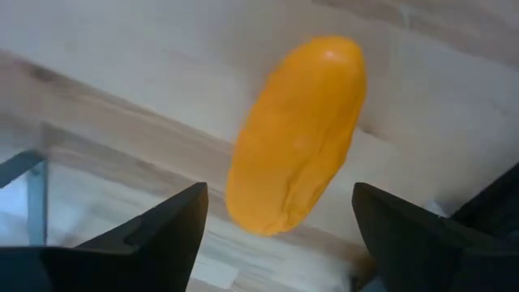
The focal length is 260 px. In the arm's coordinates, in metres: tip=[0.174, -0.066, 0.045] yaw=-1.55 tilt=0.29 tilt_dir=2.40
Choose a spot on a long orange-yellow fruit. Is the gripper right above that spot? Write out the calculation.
Long orange-yellow fruit: pixel (294, 138)
Where the gripper would land: (288, 179)
Error right in the picture ≈ 0.001 m
Error up in the picture ≈ 0.021 m
Picture right, in the arm's axes = (cos(yaw), sin(yaw)) = (cos(-1.55), sin(-1.55)) = (0.021, -1.000)
Picture up, in the arm's axes = (-sin(yaw), cos(yaw)) = (1.000, 0.021)
Move = error right × picture right + error up × picture up = 0.001 × (0.021, -1.000) + 0.021 × (1.000, 0.021) = (0.021, -0.001) m
Target = tip + move = (0.174, -0.066) + (0.021, -0.001) = (0.195, -0.067) m
Length of the move = √(0.021² + (-0.001)²) = 0.021 m
Lined up (within 0.02 m)? 0.021 ≥ 0.02, so no
